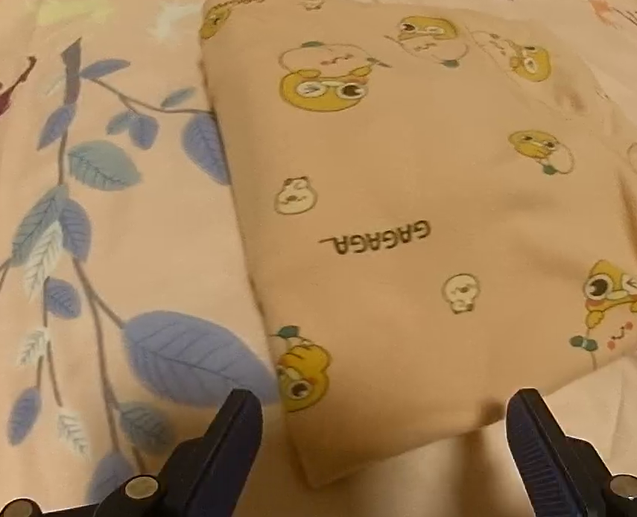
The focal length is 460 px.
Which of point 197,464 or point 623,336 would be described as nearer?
point 197,464

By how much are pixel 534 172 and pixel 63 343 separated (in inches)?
7.24

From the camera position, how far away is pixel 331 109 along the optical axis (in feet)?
0.55

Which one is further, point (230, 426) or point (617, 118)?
point (617, 118)

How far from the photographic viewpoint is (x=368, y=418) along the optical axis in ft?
0.42

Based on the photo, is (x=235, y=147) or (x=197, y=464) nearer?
(x=197, y=464)

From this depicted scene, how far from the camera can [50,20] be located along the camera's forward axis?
26.8 cm

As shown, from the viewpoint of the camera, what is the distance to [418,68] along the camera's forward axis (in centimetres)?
18.9

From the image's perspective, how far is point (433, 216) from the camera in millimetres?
154

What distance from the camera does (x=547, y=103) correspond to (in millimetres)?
196

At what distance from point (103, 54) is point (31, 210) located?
0.12 m

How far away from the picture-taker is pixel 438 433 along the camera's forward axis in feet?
0.42

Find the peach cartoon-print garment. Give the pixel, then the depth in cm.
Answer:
(436, 215), 15.4 cm

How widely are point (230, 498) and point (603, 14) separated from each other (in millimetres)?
482

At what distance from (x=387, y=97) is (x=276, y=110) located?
0.04 metres

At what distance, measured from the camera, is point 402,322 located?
0.461 ft

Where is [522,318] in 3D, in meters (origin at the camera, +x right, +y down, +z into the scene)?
(0.068, 0.020, 0.143)

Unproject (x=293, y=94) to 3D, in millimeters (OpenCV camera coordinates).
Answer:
(-11, -63, 171)
